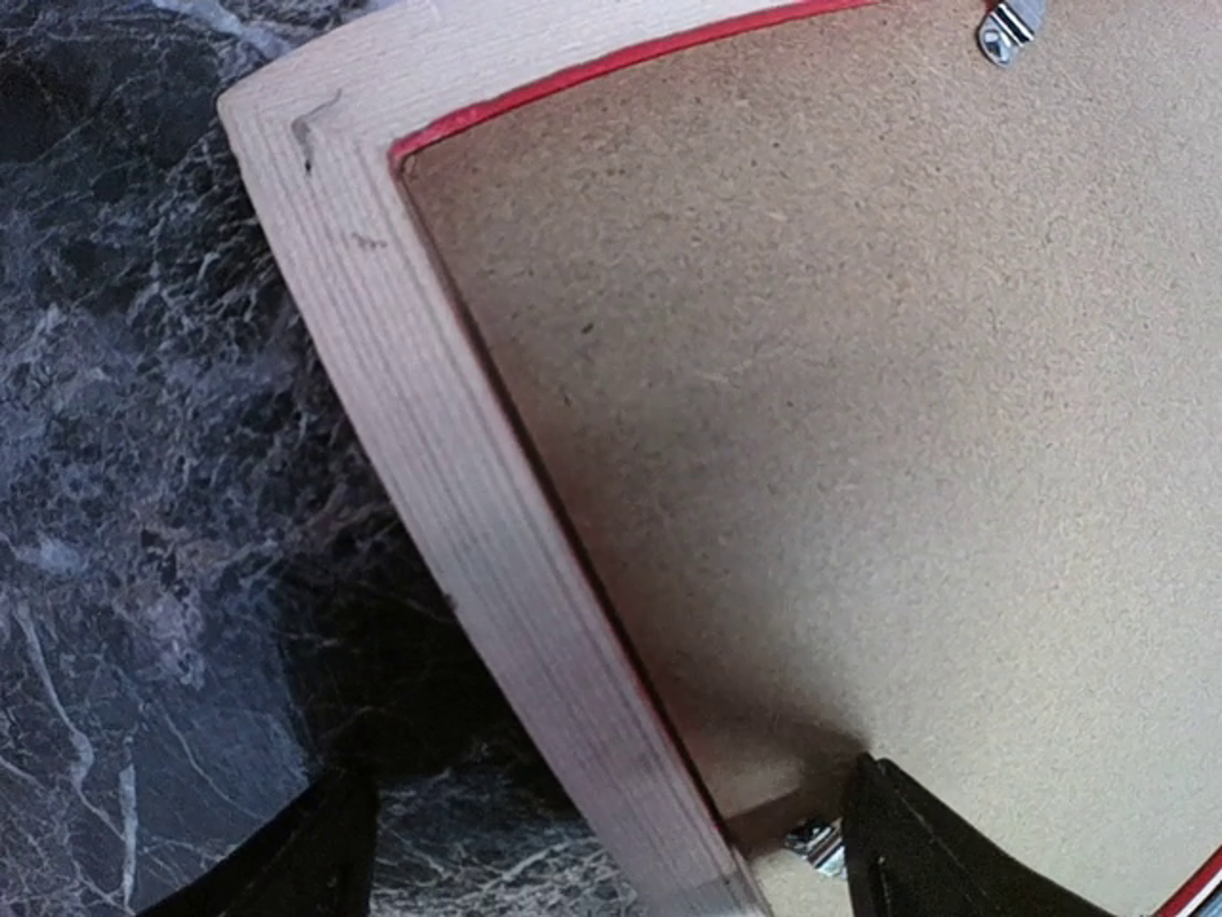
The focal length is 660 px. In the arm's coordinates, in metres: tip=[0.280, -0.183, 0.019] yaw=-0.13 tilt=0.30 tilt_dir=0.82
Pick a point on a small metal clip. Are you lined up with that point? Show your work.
Small metal clip: pixel (999, 42)
Where the gripper would land: (610, 808)
Offset right in the image ~ 0.070 m
Offset up in the image ~ 0.124 m
Image right, in the arm's axes = (cos(yaw), sin(yaw)) = (cos(-0.13), sin(-0.13)) = (0.992, -0.130)
Image up, in the arm's axes = (-sin(yaw), cos(yaw)) = (0.130, 0.992)
Move = offset right * image right + offset up * image up = 0.070 * (0.992, -0.130) + 0.124 * (0.130, 0.992) = (0.086, 0.114) m
New position = tip + move = (0.280, -0.183) + (0.086, 0.114) = (0.366, -0.069) m
Distance to move = sqrt(0.086**2 + 0.114**2) = 0.143 m
Lined up (within 0.02 m)? 0.143 >= 0.02, so no
